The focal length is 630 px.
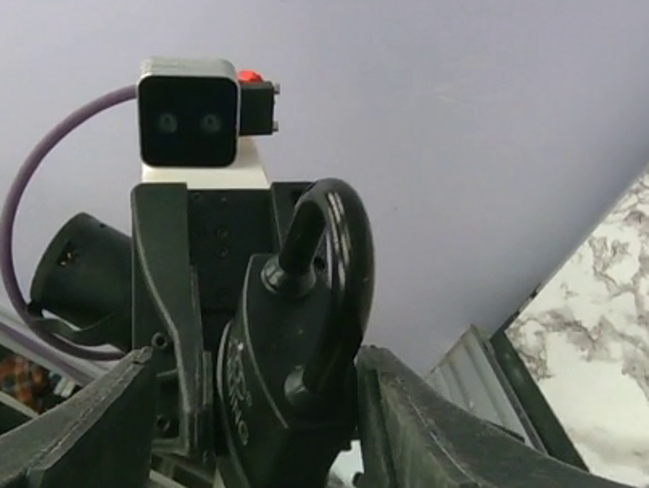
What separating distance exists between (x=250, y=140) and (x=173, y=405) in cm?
13.0

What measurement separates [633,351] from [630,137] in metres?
0.271

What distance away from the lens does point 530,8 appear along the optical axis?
652 millimetres

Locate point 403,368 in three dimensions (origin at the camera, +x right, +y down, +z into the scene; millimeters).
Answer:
(16, 25, 127)

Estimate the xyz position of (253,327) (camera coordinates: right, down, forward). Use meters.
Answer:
(-0.017, 0.020, 0.146)

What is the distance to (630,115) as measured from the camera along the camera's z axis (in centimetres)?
69.3

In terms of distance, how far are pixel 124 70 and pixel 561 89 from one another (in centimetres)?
45.5

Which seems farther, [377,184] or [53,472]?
[377,184]

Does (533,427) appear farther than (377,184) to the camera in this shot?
No

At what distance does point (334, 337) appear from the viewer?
0.121 metres

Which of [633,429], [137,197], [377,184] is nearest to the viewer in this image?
[137,197]

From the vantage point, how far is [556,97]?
0.684 meters

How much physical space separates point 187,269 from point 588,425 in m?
0.437

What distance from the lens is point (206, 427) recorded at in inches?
6.20

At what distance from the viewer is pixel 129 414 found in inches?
4.76

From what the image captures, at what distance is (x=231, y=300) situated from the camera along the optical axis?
0.795 feet

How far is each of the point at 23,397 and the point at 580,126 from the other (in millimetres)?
2314

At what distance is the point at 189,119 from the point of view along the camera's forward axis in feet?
0.861

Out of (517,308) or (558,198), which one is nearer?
(558,198)

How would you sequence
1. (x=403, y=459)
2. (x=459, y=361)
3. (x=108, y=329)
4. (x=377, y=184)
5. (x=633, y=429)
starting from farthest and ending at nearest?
(x=459, y=361) → (x=377, y=184) → (x=633, y=429) → (x=108, y=329) → (x=403, y=459)

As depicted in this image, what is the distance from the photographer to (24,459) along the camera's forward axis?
8.0 cm

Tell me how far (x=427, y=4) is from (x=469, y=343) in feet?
1.270

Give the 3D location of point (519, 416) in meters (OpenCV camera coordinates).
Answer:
(0.189, 0.168, 0.618)
